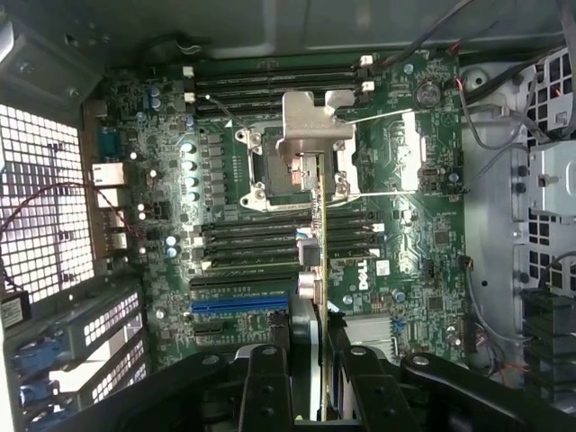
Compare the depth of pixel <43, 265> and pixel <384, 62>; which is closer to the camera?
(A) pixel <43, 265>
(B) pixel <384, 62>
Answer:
(A)
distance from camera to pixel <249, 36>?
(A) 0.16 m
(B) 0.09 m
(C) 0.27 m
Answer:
(C)
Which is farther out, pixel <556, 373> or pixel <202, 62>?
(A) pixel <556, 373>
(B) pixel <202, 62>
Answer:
(B)
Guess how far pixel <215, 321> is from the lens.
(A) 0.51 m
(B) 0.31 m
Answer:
(B)
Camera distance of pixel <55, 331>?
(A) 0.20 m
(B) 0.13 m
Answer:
(A)
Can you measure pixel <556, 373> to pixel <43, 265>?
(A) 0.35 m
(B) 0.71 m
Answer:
(A)
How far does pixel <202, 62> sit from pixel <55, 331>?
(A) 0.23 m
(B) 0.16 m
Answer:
(A)
